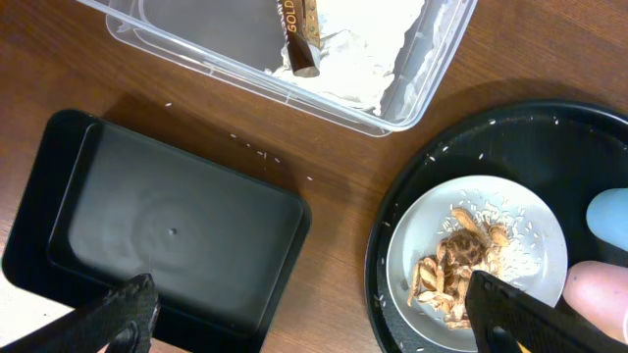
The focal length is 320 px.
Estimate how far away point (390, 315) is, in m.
0.35
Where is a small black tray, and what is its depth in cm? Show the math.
Position in the image: (133, 209)
Edge pixels: (26, 190), (283, 289)
Size in pixels = √((283 - 26)² + (289 - 190)²) = 275 px
True size ≈ 27.7 cm
Depth = focal length × true size / size in pixels = 320 × 27.7 / 275 = 32.2 cm
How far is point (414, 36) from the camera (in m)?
0.33
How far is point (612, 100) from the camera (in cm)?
34.1
